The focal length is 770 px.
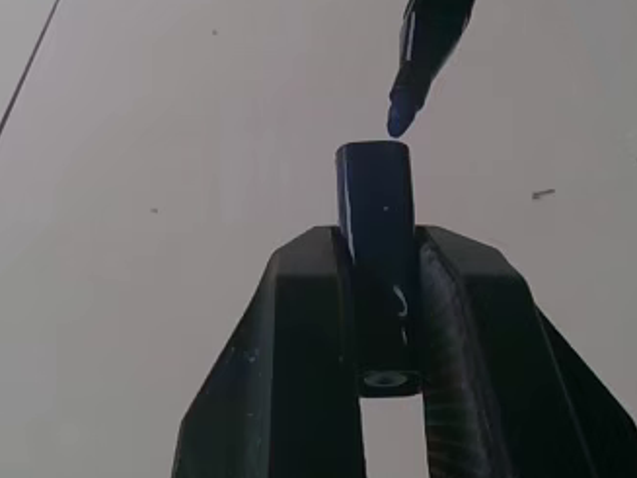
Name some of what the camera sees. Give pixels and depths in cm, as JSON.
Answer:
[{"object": "small black cap", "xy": [376, 203], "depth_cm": 10.1}]

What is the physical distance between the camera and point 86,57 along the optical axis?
0.263 metres

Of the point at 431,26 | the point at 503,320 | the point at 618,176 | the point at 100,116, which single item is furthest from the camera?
the point at 100,116

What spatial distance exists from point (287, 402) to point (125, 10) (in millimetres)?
238

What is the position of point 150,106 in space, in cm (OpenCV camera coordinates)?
(-5.4, -4.3, 24.3)

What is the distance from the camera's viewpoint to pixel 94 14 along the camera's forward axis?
276mm

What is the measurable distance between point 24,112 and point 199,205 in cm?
8.2

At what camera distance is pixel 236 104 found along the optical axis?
0.773ft

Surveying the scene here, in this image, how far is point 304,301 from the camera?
0.077 metres

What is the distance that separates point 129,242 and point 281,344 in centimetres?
15.2

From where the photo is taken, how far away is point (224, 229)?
0.211 metres

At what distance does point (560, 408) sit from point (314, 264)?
0.098ft

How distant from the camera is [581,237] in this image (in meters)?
0.187

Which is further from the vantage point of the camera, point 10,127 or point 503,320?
point 10,127

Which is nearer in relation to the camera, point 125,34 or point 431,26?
point 431,26

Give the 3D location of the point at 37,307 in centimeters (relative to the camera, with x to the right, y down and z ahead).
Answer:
(-7.7, 1.9, 21.0)

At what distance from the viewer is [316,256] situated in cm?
8.8

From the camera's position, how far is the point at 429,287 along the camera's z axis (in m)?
0.090
